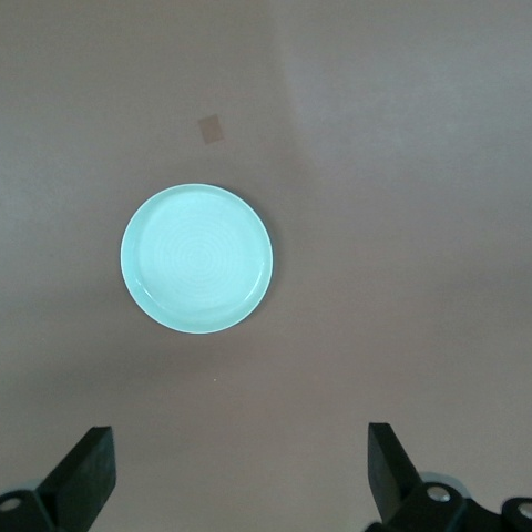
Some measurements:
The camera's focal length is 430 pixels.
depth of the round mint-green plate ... 54 cm
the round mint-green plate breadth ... 19 cm
